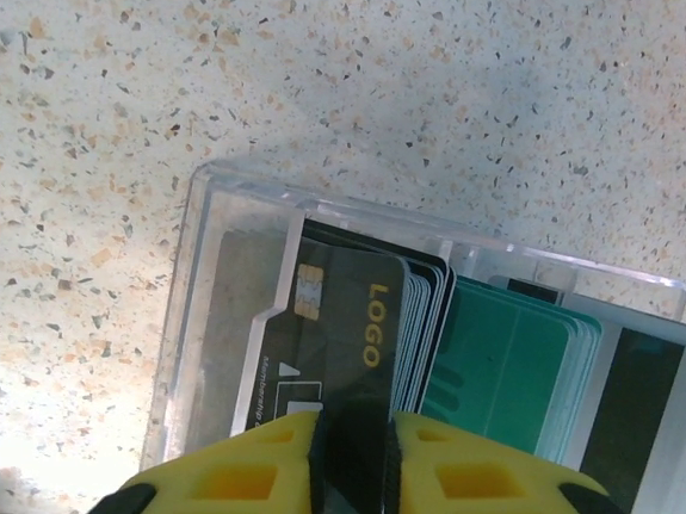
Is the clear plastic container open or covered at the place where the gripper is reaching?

The container is open at the top where the gripper is reaching.

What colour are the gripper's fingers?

The gripper's fingers are mainly yellow, with black parts.

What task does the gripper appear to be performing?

The gripper appears to be picking up a card from, or placing one into, a clear plastic container.

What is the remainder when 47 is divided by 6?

The remainder is 5.

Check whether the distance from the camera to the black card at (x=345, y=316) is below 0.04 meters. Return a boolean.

False

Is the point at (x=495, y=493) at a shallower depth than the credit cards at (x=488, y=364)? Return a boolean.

True

